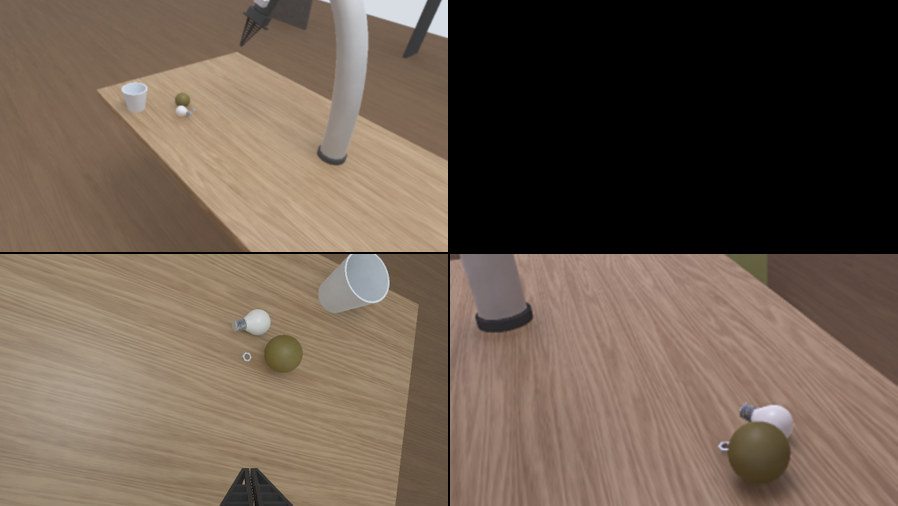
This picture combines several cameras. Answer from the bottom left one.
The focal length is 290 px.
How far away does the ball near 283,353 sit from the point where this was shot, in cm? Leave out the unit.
39.9
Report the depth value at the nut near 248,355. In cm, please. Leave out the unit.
43.5
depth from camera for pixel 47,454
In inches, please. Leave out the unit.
13.5
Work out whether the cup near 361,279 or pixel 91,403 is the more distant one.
cup near 361,279
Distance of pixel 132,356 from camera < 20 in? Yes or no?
yes
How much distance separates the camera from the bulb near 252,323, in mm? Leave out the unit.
413
